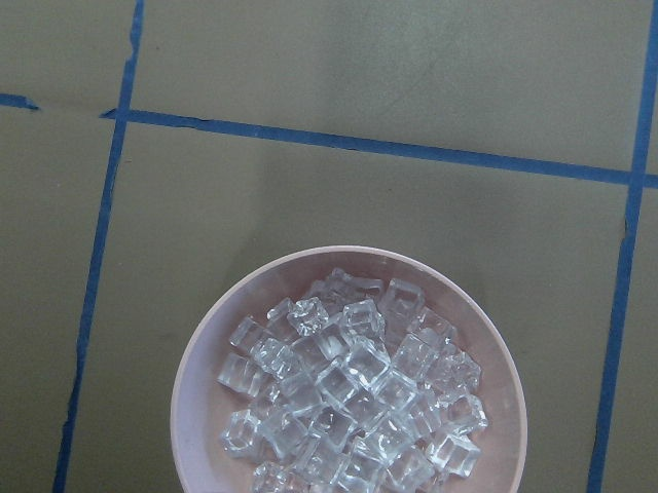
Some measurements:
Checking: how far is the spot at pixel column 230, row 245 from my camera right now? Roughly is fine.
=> Roughly 38 cm
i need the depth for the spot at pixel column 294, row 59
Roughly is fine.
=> Roughly 38 cm
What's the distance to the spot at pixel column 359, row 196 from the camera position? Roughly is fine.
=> Roughly 37 cm
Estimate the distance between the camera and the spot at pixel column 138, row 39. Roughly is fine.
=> Roughly 39 cm
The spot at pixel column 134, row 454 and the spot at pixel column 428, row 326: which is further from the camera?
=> The spot at pixel column 134, row 454
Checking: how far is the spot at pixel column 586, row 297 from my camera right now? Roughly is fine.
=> Roughly 35 cm
